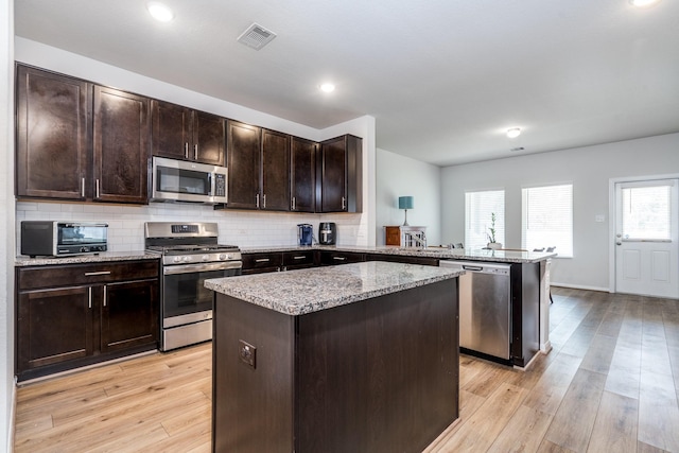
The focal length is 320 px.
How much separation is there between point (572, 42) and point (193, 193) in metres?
3.61

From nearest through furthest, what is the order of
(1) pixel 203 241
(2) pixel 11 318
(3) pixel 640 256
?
(2) pixel 11 318 < (1) pixel 203 241 < (3) pixel 640 256

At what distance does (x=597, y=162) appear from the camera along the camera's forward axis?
564cm

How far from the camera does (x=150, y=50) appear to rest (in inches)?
106

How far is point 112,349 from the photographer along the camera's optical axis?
2.59 meters

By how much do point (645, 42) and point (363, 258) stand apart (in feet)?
10.1

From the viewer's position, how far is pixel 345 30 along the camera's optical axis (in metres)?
2.42

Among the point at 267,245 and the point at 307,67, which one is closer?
the point at 307,67

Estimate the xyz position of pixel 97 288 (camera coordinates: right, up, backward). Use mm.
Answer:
(-1914, -486, -2508)

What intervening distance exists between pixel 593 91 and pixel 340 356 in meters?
4.09

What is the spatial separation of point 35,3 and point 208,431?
9.83 ft

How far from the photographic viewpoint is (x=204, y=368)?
101 inches

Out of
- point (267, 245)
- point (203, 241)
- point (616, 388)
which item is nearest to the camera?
point (616, 388)

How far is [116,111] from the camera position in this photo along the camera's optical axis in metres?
2.79

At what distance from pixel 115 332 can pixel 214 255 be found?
100 cm

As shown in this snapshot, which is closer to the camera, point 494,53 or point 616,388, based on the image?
point 616,388

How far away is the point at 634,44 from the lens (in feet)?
8.46

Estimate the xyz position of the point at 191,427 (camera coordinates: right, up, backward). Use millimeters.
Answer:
(-845, -1145, -1813)

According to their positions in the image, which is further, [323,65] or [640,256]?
[640,256]

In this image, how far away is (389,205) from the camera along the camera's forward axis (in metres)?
6.33

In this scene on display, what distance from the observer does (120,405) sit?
2025 millimetres

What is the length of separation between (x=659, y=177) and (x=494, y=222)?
263 cm

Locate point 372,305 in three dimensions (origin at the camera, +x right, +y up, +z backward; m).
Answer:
(0.14, -0.33, -1.35)
